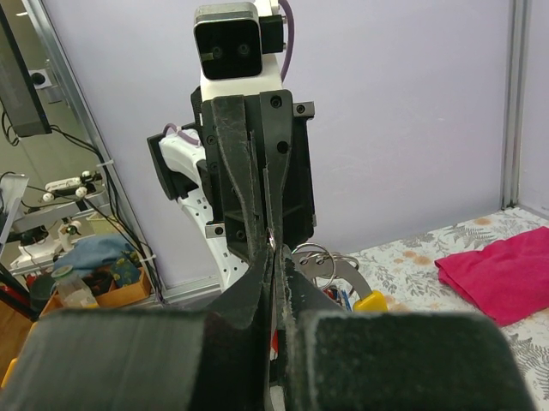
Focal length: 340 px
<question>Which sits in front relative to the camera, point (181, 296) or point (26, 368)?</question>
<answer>Point (26, 368)</answer>
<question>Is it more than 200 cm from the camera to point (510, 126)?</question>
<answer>No</answer>
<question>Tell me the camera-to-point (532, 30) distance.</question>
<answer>~77.0 cm</answer>
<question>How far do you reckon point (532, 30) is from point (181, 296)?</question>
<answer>~106.8 cm</answer>
